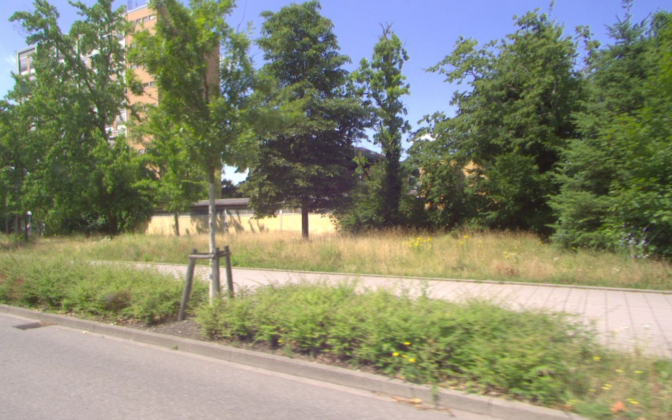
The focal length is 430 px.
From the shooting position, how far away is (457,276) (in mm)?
10556

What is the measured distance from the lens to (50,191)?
2609 centimetres

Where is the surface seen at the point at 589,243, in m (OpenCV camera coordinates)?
(7.42, 0.95, 12.74)

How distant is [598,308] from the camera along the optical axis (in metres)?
7.19

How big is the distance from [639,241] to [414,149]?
12653mm

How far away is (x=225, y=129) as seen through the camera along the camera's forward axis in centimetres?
673

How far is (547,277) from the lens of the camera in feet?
31.5

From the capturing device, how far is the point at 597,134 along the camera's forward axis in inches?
521

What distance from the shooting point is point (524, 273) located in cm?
1006

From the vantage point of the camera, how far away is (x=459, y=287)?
9402mm

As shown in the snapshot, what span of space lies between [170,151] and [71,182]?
7.64 metres

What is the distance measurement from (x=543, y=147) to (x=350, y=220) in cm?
1148

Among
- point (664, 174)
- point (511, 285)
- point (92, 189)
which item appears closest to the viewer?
point (511, 285)

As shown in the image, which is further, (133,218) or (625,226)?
(133,218)

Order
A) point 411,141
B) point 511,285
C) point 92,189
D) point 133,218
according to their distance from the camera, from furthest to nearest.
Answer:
point 133,218 > point 92,189 > point 411,141 > point 511,285

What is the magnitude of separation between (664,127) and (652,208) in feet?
6.42

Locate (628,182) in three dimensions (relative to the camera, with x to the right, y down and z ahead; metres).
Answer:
(8.07, -0.71, 12.16)

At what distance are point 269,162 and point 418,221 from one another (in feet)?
32.5

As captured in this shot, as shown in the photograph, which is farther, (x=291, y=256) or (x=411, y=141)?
(x=411, y=141)

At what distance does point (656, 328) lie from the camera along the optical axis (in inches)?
232

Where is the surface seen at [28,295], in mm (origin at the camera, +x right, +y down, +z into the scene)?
(-6012, 1597, 8171)

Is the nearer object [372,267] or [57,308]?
[57,308]

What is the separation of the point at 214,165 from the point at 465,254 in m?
8.75
